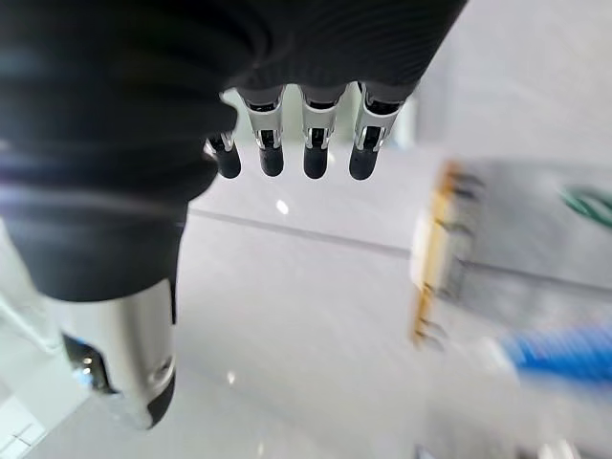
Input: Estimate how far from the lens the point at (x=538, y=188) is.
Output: Somewhere near 0.437 metres.
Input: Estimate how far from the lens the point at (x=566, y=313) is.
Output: Somewhere near 0.508 metres.
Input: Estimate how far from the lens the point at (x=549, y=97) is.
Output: Somewhere near 0.377 metres.
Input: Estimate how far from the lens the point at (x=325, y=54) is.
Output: Somewhere near 0.069 metres.
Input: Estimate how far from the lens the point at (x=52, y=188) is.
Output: Somewhere near 0.053 metres.
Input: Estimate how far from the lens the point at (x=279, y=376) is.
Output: Somewhere near 1.259 metres.
